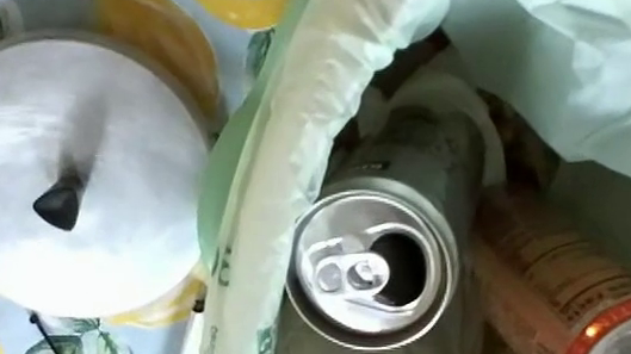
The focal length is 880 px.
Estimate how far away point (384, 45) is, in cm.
24.6
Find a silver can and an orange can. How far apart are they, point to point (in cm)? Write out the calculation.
Silver can: pixel (381, 230), depth: about 26.7 cm
Orange can: pixel (598, 329), depth: about 28.2 cm
Difference in the image plane: about 7.8 cm
Depth difference = 28.2 - 26.7 = 1.5 cm
Straight-line distance = sqrt(difference in the image plane^2 + depth difference^2) = sqrt(7.8^2 + 1.5^2) = 7.9 cm
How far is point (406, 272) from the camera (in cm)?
27.0
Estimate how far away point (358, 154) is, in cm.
29.5
